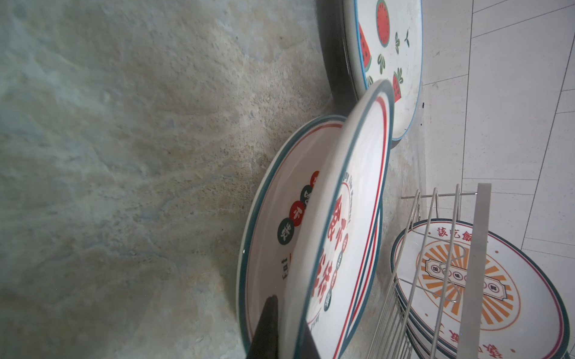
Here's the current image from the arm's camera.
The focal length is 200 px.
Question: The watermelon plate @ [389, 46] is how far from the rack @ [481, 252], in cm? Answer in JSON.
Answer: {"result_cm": 24.5}

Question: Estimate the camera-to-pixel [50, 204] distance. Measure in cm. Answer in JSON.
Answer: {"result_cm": 6.4}

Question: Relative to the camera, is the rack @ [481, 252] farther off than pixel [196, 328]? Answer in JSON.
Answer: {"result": true}

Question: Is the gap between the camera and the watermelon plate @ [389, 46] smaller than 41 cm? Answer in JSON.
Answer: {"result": true}

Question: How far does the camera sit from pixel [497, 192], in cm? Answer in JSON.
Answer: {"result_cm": 51.8}

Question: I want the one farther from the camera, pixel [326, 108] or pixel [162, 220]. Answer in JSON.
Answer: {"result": "pixel [326, 108]"}

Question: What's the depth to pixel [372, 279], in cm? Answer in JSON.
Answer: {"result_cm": 22.0}

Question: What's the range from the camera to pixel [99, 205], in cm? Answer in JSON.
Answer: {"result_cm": 7.4}

